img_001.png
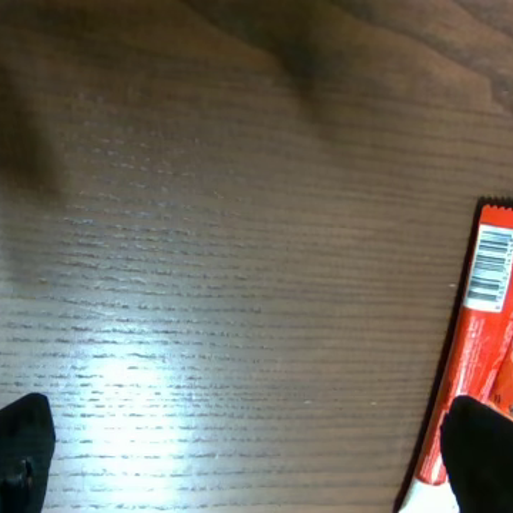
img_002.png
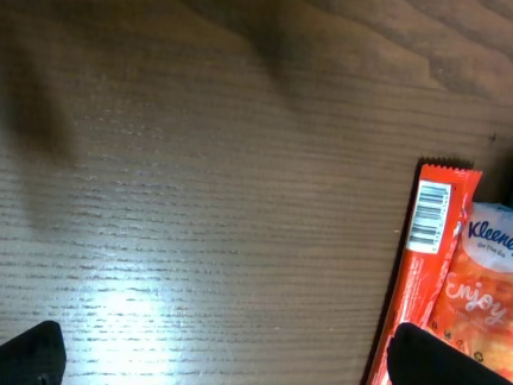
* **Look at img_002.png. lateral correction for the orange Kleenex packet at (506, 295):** Right.
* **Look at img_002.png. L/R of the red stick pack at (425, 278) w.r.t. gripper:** Right.
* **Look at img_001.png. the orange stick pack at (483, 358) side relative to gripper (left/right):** Right.
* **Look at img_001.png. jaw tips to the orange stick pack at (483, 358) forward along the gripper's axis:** 8 centimeters.
